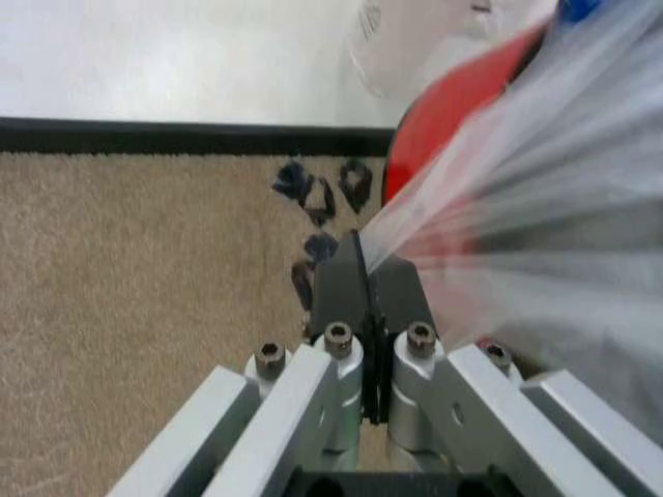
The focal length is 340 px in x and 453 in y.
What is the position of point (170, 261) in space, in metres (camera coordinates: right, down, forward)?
(-0.225, 0.010, 0.470)

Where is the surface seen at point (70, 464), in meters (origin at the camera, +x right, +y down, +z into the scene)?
(-0.291, 0.178, 0.373)

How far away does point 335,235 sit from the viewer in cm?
53.9

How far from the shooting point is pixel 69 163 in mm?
480

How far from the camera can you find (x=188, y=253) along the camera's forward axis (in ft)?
1.573

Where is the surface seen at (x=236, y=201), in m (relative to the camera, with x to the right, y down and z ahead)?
(-0.145, -0.059, 0.519)

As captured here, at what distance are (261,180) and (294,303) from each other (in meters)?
0.160

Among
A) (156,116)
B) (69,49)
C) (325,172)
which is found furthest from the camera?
(325,172)

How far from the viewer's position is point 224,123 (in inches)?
19.46

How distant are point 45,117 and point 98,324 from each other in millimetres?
219

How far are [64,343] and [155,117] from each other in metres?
0.246

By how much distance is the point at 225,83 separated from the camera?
1.449 ft

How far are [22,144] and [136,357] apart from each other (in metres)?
0.280

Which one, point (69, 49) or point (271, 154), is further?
point (271, 154)

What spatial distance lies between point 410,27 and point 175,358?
40.5 centimetres

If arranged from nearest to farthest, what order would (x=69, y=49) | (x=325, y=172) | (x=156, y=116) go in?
(x=69, y=49) < (x=156, y=116) < (x=325, y=172)

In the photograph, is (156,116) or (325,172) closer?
(156,116)

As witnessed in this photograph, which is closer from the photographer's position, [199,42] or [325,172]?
[199,42]

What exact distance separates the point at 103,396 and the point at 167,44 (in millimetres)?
322

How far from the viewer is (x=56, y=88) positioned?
0.410m

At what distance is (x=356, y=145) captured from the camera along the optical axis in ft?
1.872

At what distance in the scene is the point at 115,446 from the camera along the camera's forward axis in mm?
387

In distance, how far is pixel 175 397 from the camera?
41.9 cm
